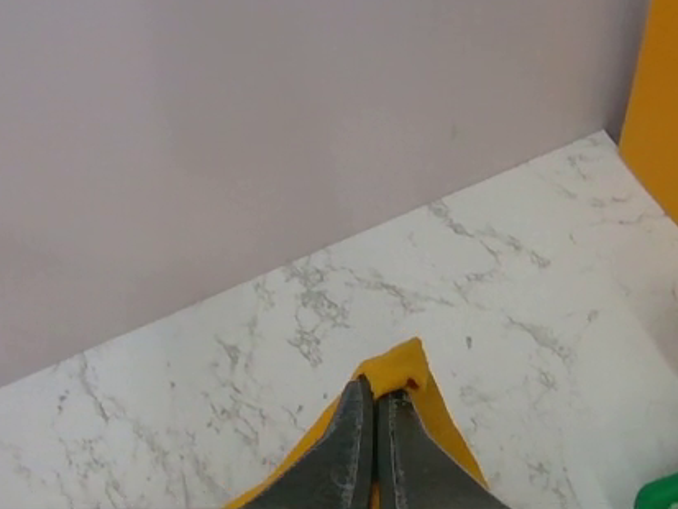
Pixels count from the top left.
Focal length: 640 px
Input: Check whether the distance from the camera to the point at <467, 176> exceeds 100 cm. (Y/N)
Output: N
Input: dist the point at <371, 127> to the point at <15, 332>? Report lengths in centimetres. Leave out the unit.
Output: 42.0
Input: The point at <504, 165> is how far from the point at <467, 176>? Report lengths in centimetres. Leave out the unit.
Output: 4.3
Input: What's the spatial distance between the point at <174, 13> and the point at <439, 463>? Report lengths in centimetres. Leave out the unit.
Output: 46.2
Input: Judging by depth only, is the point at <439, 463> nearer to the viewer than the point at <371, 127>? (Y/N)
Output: Y
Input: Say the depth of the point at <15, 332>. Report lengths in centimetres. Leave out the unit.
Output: 67.7
